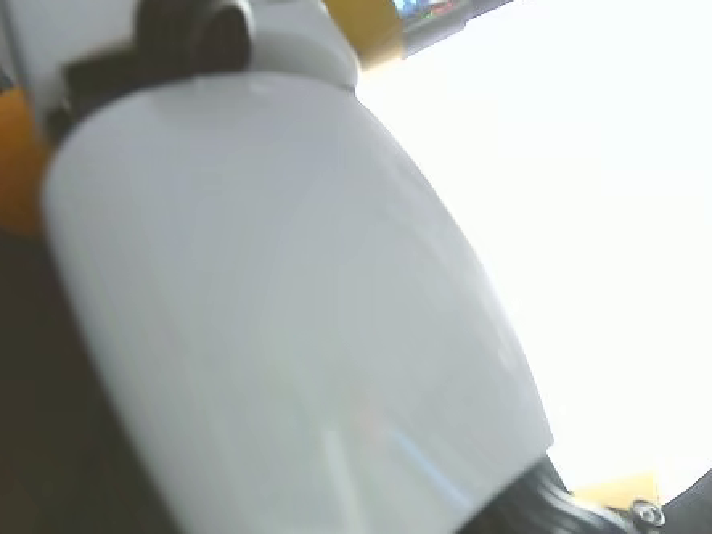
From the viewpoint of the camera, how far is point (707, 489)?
1.60 m

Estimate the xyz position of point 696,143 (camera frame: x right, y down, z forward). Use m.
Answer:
(0.285, -0.105, 0.431)

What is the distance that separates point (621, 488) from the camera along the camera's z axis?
0.32 metres

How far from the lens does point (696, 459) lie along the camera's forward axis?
60.0 cm

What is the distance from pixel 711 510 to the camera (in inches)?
59.91

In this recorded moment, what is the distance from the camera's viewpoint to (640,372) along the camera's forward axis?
1.703 ft

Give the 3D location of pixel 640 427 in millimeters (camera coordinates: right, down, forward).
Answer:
(317, 176, 545)

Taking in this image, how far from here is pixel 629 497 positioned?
308mm

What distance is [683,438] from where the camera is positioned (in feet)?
1.89

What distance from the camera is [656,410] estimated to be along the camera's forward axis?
545 mm

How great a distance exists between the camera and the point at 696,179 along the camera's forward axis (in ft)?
1.47

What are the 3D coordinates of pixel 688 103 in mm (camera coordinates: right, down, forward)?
(262, -131, 410)
